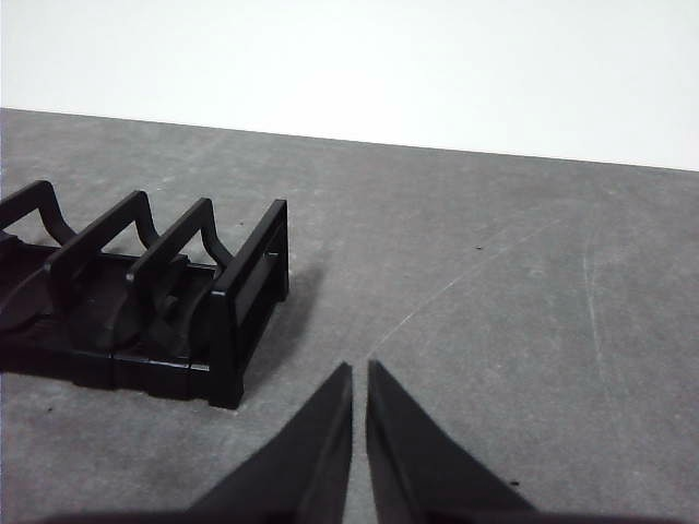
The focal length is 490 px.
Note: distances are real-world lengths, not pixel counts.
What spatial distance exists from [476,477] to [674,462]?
0.845 ft

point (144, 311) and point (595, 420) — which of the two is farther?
point (595, 420)

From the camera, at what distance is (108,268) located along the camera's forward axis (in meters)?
0.37

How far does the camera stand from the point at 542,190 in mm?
600

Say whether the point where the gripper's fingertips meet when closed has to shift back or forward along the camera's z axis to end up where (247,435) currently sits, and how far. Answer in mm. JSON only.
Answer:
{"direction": "forward", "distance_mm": 142}

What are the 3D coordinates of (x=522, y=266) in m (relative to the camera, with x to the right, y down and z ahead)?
(0.145, 0.006, 0.436)

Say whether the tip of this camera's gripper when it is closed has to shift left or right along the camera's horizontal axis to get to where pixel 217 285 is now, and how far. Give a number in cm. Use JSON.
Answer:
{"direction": "left", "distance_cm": 7.1}

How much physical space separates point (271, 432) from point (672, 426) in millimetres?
230

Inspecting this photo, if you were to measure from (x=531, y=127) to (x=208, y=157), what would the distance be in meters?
0.44

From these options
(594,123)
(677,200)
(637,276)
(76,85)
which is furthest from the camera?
(76,85)

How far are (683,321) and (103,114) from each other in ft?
2.58

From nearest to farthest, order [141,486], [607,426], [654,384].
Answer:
[141,486] < [607,426] < [654,384]

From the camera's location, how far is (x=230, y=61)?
2.277 feet

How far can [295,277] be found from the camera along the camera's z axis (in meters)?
0.40

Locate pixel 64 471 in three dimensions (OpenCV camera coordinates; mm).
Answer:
(-142, 102, 239)

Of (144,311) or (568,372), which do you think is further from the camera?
(568,372)

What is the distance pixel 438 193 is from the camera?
22.57 inches

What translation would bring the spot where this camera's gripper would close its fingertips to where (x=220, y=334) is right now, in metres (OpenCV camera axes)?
(-0.072, 0.008, 0.130)

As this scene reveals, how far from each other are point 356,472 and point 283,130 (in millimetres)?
582

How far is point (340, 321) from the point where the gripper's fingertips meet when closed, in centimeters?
23.1

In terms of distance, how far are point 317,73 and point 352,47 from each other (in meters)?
0.06

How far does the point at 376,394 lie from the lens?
10.1 centimetres

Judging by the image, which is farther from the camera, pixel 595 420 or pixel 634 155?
pixel 634 155

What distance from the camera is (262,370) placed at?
0.31 m

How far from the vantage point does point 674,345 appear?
0.35m

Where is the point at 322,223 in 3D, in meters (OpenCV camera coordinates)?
(-0.035, -0.037, 0.489)

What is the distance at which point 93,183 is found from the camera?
53.5 centimetres
